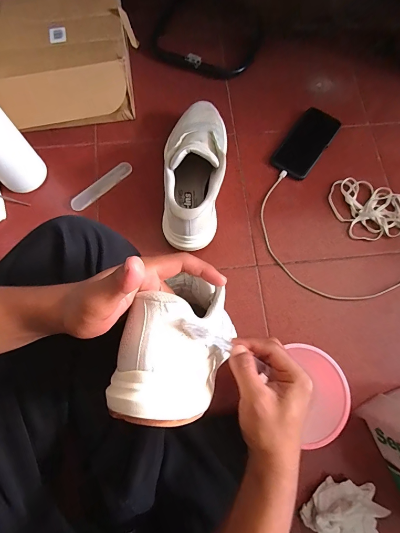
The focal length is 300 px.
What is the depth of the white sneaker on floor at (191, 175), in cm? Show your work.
Opposite edges: (197, 101), (193, 251)
Actual size across the line of sight ≈ 27.6 cm
Size in pixels = √((197 − 193)² + (251 − 101)²) = 150 px
Depth = focal length × actual size / size in pixels = 300 × 27.6 / 150 = 55.2 cm
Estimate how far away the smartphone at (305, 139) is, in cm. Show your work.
Opposite edges: (330, 115), (287, 175)
Actual size across the line of sight ≈ 16.0 cm
Size in pixels = √((330 − 287)² + (175 − 115)²) = 74 px
Depth = focal length × actual size / size in pixels = 300 × 16.0 / 74 = 64.9 cm
